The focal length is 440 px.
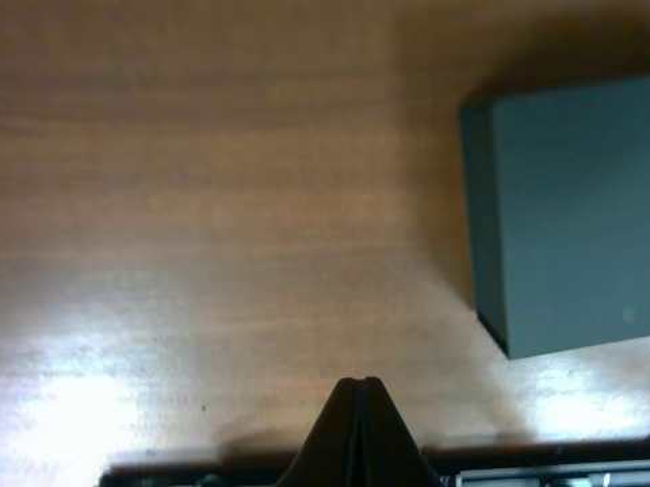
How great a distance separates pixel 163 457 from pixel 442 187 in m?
0.363

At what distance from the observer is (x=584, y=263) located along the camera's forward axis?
0.281 metres

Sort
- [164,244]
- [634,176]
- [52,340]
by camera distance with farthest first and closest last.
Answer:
[52,340] > [164,244] > [634,176]

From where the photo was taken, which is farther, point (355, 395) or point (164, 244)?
point (164, 244)

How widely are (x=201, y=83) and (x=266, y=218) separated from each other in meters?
0.114

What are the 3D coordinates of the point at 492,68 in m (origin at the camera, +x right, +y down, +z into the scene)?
(0.130, -0.136, 0.330)

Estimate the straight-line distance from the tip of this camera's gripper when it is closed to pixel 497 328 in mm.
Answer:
258

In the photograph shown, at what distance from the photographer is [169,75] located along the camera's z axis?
343 mm

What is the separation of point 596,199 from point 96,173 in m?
0.370

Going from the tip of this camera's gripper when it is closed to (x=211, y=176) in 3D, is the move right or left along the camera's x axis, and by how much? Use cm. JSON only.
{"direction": "left", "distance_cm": 9.7}

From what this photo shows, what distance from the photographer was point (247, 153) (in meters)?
0.355

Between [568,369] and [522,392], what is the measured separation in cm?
4.8

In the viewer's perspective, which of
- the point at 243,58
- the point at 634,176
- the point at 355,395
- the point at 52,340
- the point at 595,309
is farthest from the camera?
the point at 52,340

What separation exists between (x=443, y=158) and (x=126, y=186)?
0.837ft

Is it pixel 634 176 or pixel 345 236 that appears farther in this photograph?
pixel 345 236

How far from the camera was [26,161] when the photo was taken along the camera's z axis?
36.4cm

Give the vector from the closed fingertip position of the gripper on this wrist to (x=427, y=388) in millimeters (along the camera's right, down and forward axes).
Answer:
(88, 102, 309)

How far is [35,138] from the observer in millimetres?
359

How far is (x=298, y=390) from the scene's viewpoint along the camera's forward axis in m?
0.408

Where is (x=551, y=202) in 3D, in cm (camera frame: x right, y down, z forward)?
(14.7, -2.7, 27.2)

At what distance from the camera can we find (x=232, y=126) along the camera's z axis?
35.0cm

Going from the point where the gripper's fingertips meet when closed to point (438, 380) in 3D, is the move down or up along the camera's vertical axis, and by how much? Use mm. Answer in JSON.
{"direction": "down", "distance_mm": 94}

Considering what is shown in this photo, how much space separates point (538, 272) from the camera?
0.933 ft

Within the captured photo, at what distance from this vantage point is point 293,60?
1.101 feet

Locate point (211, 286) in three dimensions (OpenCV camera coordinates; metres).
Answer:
(-0.095, 0.036, 0.385)

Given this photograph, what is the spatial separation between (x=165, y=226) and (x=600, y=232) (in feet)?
1.074

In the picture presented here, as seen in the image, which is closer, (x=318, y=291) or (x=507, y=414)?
(x=318, y=291)
